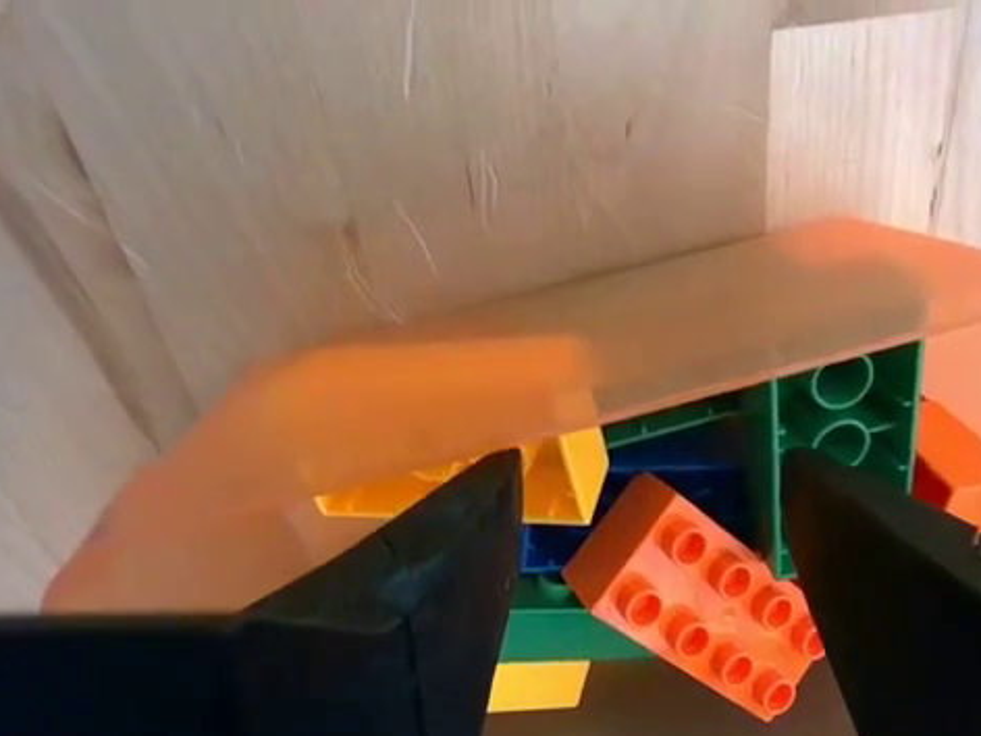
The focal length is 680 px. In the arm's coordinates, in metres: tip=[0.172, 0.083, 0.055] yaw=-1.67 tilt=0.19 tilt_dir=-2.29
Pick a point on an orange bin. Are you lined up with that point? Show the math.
Orange bin: at (549, 356)
Spot straight below the gripper: (593, 330)
Offset right in the image ≈ -0.016 m
Offset up in the image ≈ 0.015 m, after correcting for the viewing angle (in raw pixels, the point is below the landing spot)
Image right, in the arm's axes = (cos(yaw), sin(yaw)) = (cos(-1.67), sin(-1.67)) = (-0.099, -0.995)
Image up, in the arm's axes = (-sin(yaw), cos(yaw)) = (0.995, -0.099)
Move = offset right × image right + offset up × image up = -0.016 × (-0.099, -0.995) + 0.015 × (0.995, -0.099) = (0.017, 0.014) m
Target = tip + move = (0.172, 0.083) + (0.017, 0.014) = (0.189, 0.097) m
Length of the move = √(0.017² + 0.014²) = 0.022 m
Lined up (within 0.02 m)? 0.022 ≥ 0.02, so no
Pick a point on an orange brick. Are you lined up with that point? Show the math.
Orange brick: at (697, 593)
Spot straight below the gripper: (593, 330)
Offset right in the image ≈ 0.017 m
Offset up in the image ≈ -0.047 m
Image right, in the arm's axes = (cos(yaw), sin(yaw)) = (cos(-1.67), sin(-1.67)) = (-0.099, -0.995)
Image up, in the arm's axes = (-sin(yaw), cos(yaw)) = (0.995, -0.099)
Move = offset right × image right + offset up × image up = 0.017 × (-0.099, -0.995) + (-0.047) × (0.995, -0.099) = (-0.048, -0.012) m
Target = tip + move = (0.172, 0.083) + (-0.048, -0.012) = (0.124, 0.071) m
Length of the move = √((-0.048)² + (-0.012)²) = 0.049 m
Lined up (within 0.02 m)? 0.049 ≥ 0.02, so no
